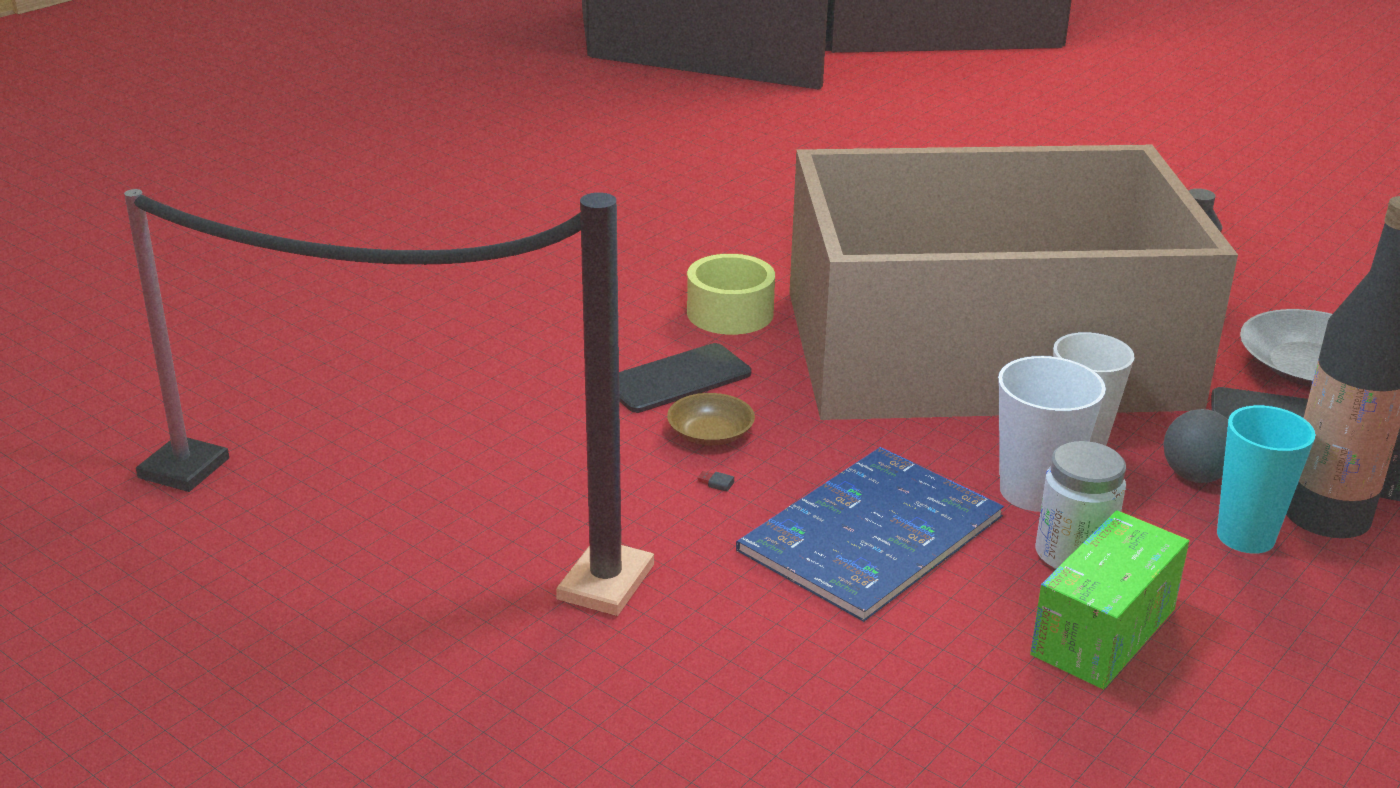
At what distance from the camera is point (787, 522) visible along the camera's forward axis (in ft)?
4.581

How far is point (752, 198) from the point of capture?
6.530ft

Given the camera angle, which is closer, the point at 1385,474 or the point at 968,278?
the point at 1385,474

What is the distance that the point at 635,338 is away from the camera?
1.689 metres

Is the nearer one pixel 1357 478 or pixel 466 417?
pixel 1357 478

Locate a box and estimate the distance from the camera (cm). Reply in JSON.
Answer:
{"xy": [1108, 598], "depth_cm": 121.7}

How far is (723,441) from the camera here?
149.5 cm

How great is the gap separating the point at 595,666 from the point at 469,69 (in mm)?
1327

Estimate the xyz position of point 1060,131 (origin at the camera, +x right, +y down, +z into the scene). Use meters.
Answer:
(0.488, -0.355, 2.189)

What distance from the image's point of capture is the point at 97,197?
1966mm

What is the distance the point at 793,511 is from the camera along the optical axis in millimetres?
1410

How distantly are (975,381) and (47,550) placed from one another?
848mm

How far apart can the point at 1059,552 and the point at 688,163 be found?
0.905 meters

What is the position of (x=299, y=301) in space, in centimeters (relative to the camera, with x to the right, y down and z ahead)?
(-43.3, -10.0, 174.8)

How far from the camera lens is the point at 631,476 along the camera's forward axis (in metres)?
1.472

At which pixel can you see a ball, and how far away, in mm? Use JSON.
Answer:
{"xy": [1197, 445], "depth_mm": 1437}

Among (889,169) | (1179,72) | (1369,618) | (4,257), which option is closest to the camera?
(1369,618)

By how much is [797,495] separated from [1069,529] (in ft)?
0.816

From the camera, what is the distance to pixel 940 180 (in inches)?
67.14
